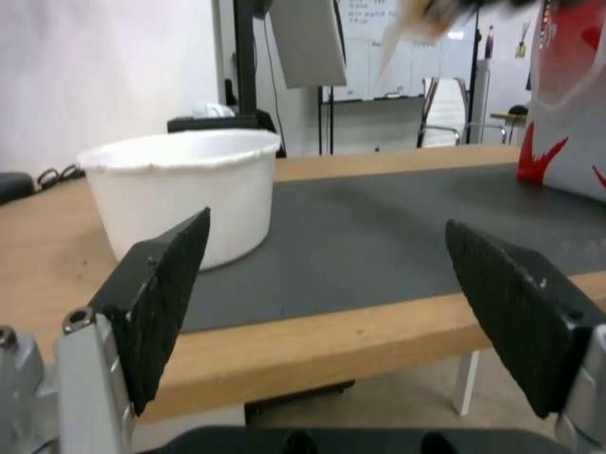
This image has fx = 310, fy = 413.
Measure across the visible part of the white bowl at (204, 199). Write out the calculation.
Physical span ≈ 18.1 cm
Opposite edges: (97, 207), (271, 195)
Apparent span = √((271 - 97)² + (207 - 195)²) = 174 px
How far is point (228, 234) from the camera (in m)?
0.319
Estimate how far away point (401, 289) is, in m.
0.292
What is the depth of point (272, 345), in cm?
23.9
